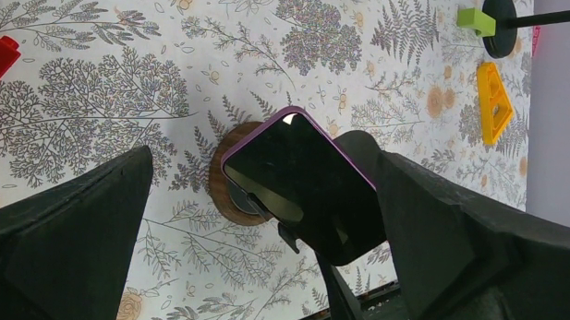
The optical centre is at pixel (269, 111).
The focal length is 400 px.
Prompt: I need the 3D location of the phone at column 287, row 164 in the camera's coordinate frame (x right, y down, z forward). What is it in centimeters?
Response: (1.3, 3.6, 26.9)

